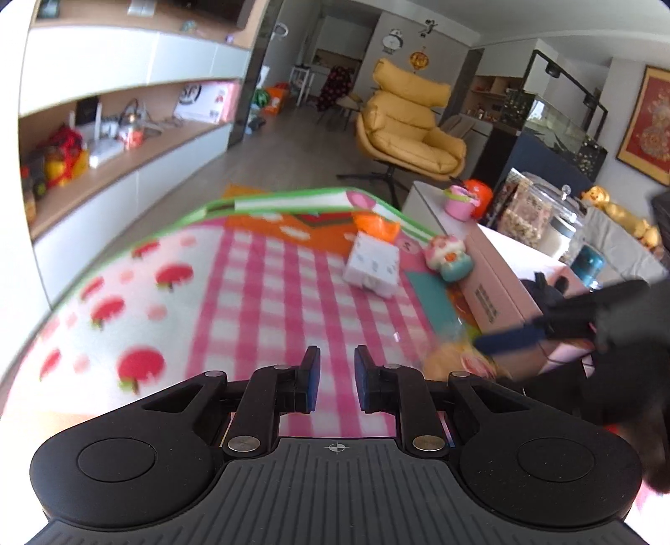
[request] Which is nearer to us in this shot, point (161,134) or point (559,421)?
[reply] Going with point (559,421).
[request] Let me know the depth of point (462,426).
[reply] Close to 73 millimetres.
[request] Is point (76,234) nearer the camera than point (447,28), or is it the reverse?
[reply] Going with point (76,234).
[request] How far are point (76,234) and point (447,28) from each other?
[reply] About 5840 millimetres.
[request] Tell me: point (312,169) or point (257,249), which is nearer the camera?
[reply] I'd say point (257,249).
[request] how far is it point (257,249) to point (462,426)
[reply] It's about 232 millimetres.
